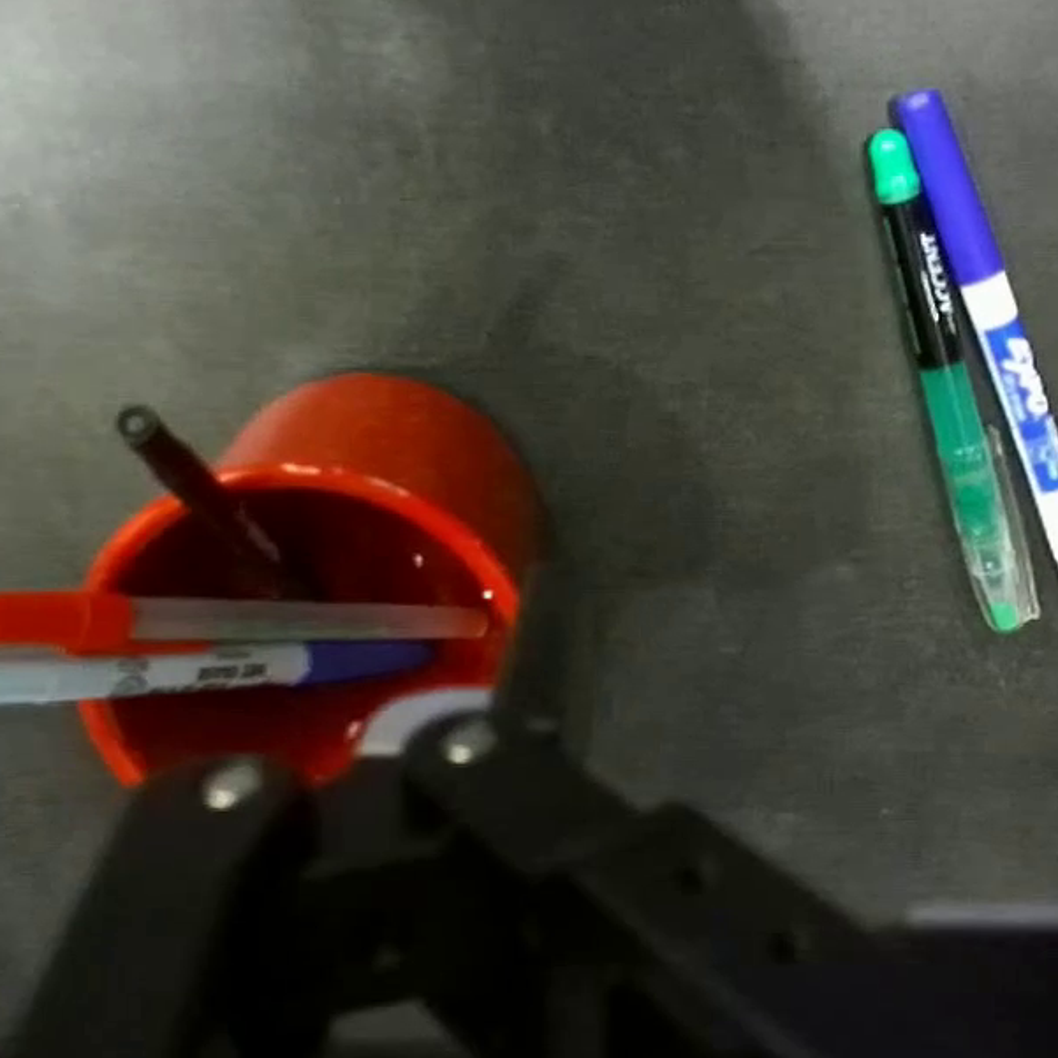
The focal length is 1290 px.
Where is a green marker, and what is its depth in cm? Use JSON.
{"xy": [970, 460], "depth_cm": 32.0}
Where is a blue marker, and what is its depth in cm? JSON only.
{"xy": [916, 113], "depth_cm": 29.2}
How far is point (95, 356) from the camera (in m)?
0.311
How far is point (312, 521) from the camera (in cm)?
32.3
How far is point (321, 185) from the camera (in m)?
0.299
